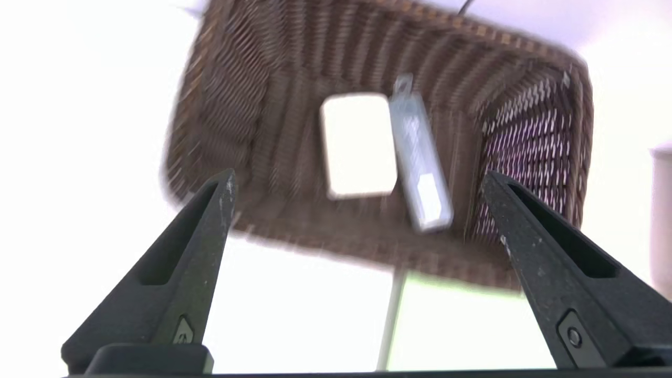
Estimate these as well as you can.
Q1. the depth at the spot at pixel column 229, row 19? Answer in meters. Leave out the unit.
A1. 0.250

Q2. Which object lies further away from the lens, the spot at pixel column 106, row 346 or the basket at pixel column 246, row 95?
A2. basket at pixel column 246, row 95

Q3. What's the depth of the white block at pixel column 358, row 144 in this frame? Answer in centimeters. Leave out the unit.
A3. 31.6

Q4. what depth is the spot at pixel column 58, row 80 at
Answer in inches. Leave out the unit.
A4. 12.7

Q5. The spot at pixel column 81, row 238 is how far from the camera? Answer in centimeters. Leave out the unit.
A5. 30.0

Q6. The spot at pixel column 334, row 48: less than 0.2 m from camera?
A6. No

